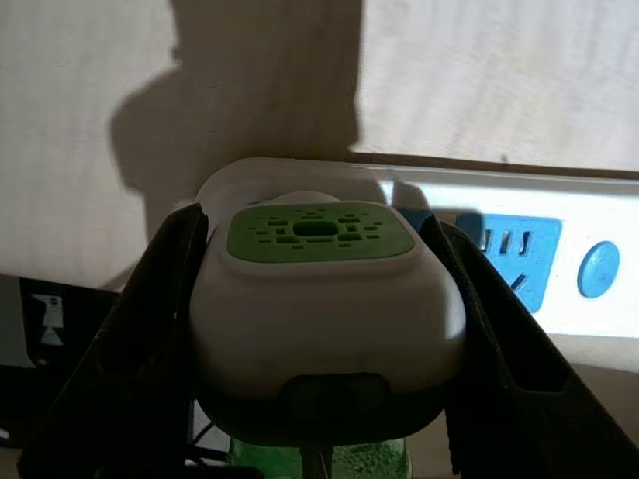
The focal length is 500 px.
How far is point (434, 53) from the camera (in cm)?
18.0
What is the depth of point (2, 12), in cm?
18.2
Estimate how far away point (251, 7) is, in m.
0.177
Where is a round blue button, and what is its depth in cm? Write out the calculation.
Position in the image: (599, 267)
Opposite edges: (585, 296), (612, 243)
Size in pixels = √((612 - 585)² + (296 - 243)²) = 59 px
Real size ≈ 2.1 cm
Distance from the camera = focal length · real size / size in pixels = 500 · 2.1 / 59 = 17.8 cm
